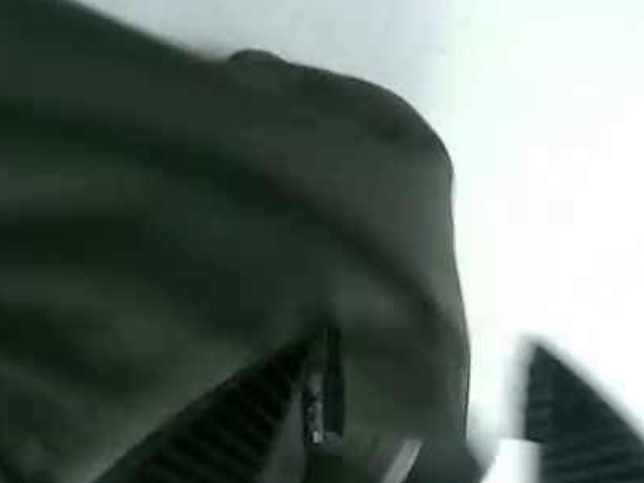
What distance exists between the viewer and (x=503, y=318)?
7.10 inches

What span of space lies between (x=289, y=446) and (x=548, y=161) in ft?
0.322

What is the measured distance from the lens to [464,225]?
0.573 ft

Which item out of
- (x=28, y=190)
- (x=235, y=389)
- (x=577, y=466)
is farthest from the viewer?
(x=28, y=190)

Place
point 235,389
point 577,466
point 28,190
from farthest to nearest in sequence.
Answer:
point 28,190
point 235,389
point 577,466

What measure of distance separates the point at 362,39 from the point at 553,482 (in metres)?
0.109

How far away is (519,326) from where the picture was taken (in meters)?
0.181

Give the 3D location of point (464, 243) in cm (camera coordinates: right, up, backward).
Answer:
(3.5, 0.0, -17.6)

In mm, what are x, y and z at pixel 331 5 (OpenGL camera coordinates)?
(2, 53, -163)

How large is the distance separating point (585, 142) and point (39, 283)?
129 millimetres

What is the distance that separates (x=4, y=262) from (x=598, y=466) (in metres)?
0.128

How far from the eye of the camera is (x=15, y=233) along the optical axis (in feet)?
0.527

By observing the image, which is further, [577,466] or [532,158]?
[532,158]

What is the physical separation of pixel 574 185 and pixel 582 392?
0.251 feet

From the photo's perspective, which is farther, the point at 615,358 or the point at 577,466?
the point at 615,358

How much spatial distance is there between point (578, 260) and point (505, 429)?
0.159 feet

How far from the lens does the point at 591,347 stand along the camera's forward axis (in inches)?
7.19

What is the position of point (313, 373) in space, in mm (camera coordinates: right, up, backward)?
(-1, -23, -128)

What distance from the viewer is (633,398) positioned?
186 millimetres

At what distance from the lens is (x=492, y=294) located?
0.179m

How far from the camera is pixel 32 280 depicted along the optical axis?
164 millimetres

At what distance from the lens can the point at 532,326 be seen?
0.594 ft

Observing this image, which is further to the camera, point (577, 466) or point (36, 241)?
point (36, 241)
